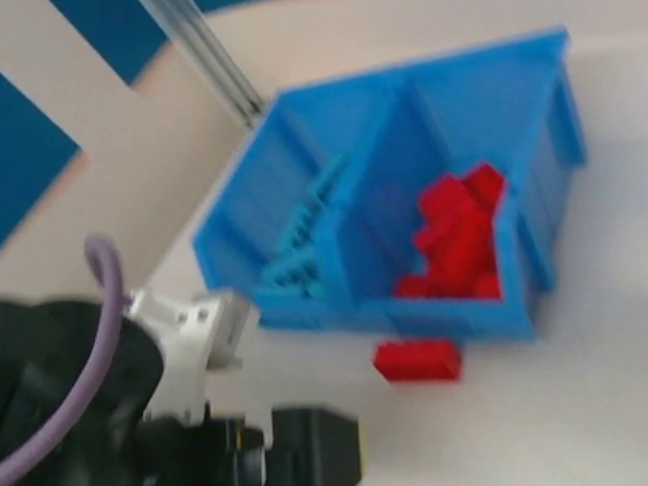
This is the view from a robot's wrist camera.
### Do you know how wide the shallow blue plastic tray is? Give it in cm. Round it. Return JSON.
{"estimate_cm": 33}

### What's the real length of the square red plastic brick near 421,359, longest dimension? Give it in cm. Round it. Return JSON.
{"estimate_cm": 7}

### For a 6 cm opening, is the square red plastic brick near 421,359 narrow enough? Return JSON.
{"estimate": true}

